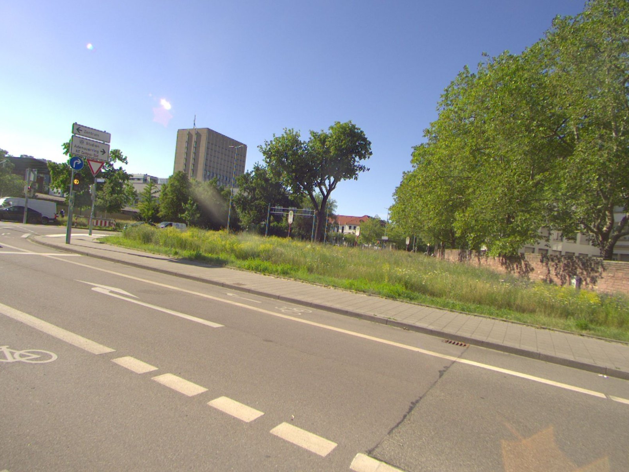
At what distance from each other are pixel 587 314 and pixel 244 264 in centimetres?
1138

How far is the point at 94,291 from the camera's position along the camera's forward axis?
313 inches

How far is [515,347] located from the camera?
7883mm

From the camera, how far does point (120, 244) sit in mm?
18557

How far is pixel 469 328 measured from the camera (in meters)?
9.19

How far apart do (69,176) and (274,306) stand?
57.9 metres

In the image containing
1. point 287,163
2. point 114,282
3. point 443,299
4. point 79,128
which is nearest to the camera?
point 114,282

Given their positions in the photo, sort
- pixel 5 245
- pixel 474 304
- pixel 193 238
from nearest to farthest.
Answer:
1. pixel 474 304
2. pixel 5 245
3. pixel 193 238

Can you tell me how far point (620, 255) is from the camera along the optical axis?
6396cm

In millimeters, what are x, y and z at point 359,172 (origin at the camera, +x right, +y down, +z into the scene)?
(3814, -5197, 33631)

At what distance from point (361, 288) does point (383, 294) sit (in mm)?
737

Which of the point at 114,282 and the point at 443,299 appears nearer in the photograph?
the point at 114,282

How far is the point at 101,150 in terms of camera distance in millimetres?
17718

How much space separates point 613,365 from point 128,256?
15.3 meters

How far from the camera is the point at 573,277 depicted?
84.5 ft

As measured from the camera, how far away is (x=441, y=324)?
925cm

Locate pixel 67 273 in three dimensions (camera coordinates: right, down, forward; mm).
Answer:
(-6577, 958, 10013)

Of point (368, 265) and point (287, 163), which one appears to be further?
point (287, 163)

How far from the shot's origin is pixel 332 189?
109 feet

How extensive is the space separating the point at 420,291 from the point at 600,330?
4842 millimetres

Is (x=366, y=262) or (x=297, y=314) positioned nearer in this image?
(x=297, y=314)

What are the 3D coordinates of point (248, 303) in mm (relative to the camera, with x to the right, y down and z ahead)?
(-1608, 1578, 9310)

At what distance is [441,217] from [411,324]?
40280 millimetres
